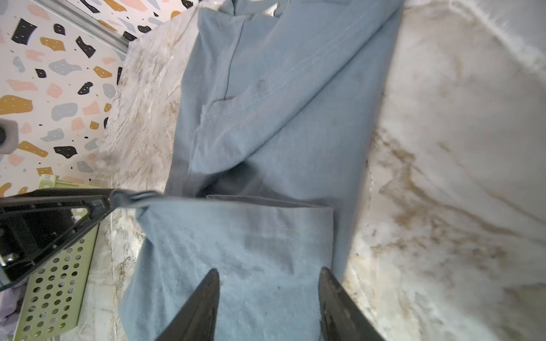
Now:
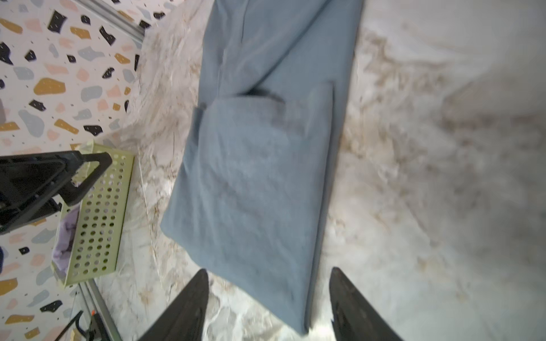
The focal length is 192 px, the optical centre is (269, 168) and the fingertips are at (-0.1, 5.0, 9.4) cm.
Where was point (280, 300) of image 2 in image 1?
out of view
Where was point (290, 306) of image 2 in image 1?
out of view
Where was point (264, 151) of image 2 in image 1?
[242, 267]
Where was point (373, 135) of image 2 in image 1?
[391, 299]
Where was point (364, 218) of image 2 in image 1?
out of view
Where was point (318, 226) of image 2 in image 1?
out of view
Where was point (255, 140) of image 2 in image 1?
[231, 249]
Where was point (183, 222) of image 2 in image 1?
[137, 325]
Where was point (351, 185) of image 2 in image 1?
out of view
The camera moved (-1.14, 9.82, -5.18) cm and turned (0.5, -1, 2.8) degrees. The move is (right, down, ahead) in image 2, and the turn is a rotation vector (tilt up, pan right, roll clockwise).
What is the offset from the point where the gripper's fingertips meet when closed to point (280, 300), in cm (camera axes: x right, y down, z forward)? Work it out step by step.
Same point in image 1: out of view, so can't triangulate
Depth ≈ 17.9 cm
Right of the camera ≈ 1.0 cm
Down from the camera ≈ 11.6 cm
Offset = (right, down, depth) - fingertips = (1.0, 11.6, 17.9) - (-0.1, 5.0, 9.4) = (1.1, 6.6, 8.5) cm
Between the fingers? no
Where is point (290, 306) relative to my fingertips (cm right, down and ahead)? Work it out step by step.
Same point in image 1: out of view, so can't triangulate
Depth ≈ 17.3 cm
Right of the camera ≈ 2.0 cm
Down from the camera ≈ 11.7 cm
Offset = (right, down, depth) - fingertips = (2.0, 11.7, 17.3) - (-0.1, 5.0, 9.4) = (2.1, 6.7, 7.9) cm
Between the fingers? no
